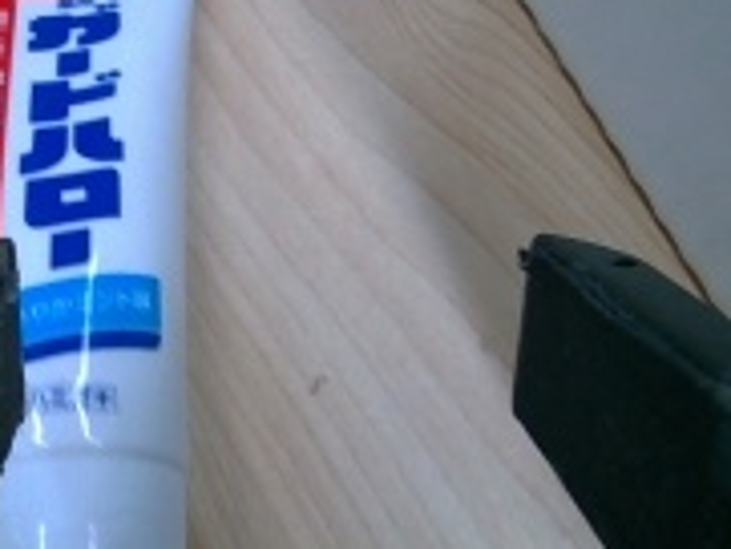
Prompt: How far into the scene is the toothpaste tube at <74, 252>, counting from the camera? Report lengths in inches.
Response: 5.8in

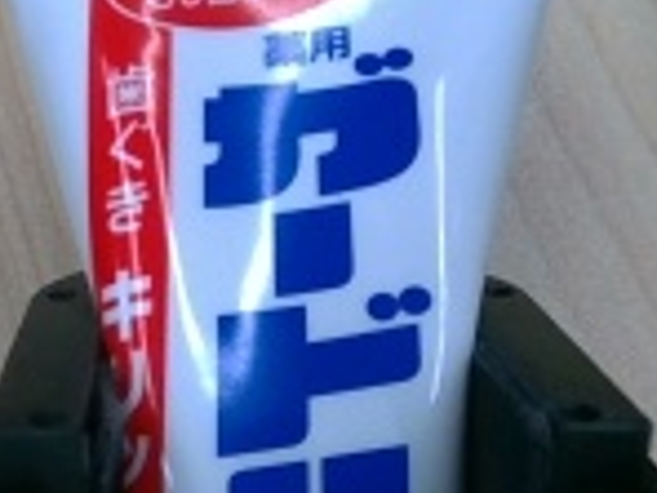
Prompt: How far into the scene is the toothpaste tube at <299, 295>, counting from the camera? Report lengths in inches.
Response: 3.1in

